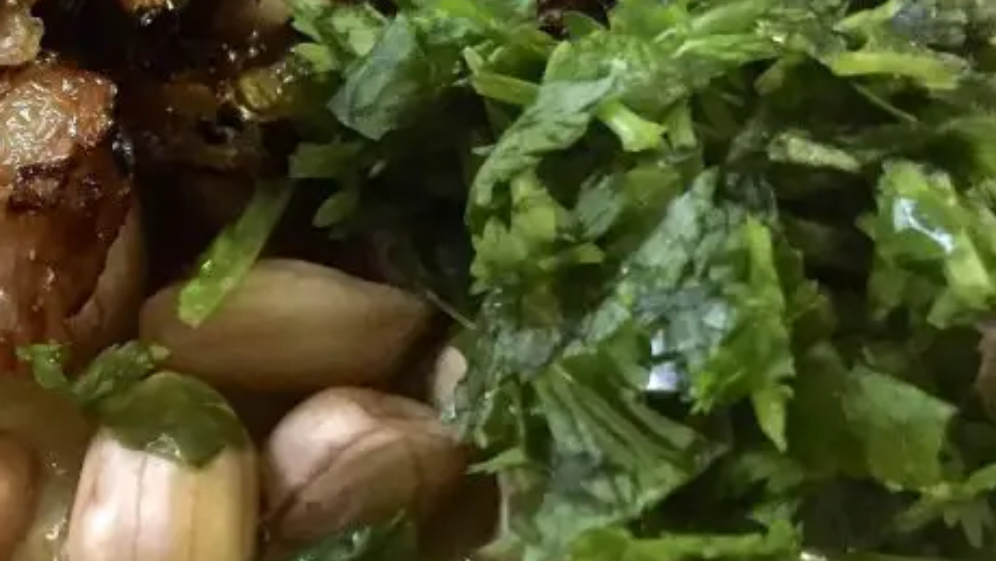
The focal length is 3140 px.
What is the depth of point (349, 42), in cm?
18.5
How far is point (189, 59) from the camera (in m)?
0.192
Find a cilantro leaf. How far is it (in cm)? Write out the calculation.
Position in the image: (143, 401)
Opposite edges: (22, 349), (245, 442)
Span in the image = √((245 - 22)² + (442 - 349)²) = 242 px
Real span ≈ 1.4 cm
Depth = focal length · real span / span in the image = 3140 · 1.4 / 242 = 18.2 cm
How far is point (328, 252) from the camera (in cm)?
18.8
